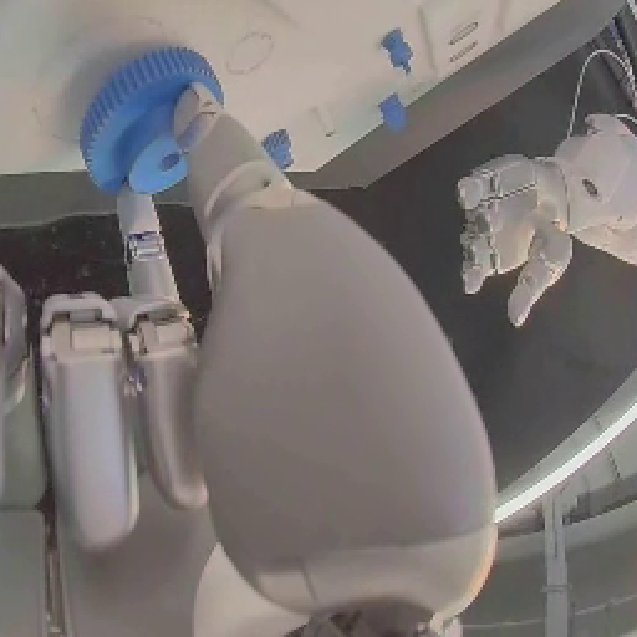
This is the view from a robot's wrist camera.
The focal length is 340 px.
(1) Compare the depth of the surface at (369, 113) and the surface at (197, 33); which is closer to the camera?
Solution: the surface at (197, 33)
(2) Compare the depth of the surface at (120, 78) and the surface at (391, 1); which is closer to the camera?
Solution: the surface at (120, 78)
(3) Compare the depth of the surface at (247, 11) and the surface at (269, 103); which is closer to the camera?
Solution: the surface at (247, 11)
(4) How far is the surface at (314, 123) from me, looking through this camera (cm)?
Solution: 24.7 centimeters
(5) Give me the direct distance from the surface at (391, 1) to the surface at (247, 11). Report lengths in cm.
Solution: 8.2 centimeters
